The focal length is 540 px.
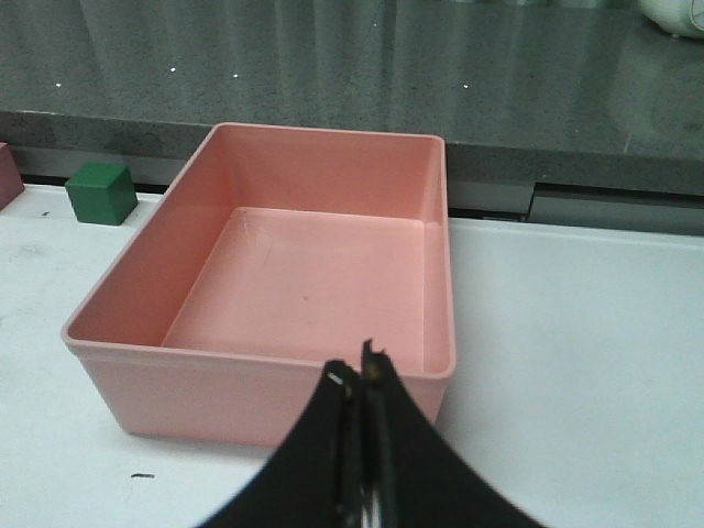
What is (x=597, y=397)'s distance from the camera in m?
0.43

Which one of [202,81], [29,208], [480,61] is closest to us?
[29,208]

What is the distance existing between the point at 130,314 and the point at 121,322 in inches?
0.49

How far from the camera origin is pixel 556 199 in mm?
604

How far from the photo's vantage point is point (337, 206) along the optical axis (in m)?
0.61

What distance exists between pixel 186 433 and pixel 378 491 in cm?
34.5

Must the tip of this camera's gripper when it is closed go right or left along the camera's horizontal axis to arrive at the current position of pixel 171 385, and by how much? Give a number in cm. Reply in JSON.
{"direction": "left", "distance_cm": 11.6}

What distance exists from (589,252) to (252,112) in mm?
396

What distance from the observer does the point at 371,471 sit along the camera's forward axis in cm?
9.3

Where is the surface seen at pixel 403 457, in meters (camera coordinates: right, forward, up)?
(0.008, 0.077, -0.029)

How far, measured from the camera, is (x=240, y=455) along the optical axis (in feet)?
1.26

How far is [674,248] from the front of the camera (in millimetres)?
581

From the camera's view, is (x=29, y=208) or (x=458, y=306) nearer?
(x=458, y=306)

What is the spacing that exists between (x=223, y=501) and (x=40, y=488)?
0.12m

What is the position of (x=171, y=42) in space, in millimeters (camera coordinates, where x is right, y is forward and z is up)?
(-255, 786, 301)

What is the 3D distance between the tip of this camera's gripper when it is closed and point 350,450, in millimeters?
30

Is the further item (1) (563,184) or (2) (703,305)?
(1) (563,184)

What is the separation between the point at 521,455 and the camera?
0.39 m

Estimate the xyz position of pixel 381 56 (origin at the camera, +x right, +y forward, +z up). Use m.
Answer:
(0.046, 0.766, 0.274)

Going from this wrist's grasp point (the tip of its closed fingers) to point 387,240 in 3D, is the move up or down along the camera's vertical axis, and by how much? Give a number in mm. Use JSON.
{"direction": "up", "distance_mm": 44}

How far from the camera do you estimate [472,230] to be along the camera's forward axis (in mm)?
601

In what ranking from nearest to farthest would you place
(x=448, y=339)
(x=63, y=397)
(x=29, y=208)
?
1. (x=448, y=339)
2. (x=63, y=397)
3. (x=29, y=208)

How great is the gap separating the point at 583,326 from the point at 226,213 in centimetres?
37.7

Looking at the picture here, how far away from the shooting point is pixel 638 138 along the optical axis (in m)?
0.58

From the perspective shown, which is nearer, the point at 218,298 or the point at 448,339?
the point at 448,339

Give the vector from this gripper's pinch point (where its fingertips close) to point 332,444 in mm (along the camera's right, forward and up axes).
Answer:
(-5, -36, 3)

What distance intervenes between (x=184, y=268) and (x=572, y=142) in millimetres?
414
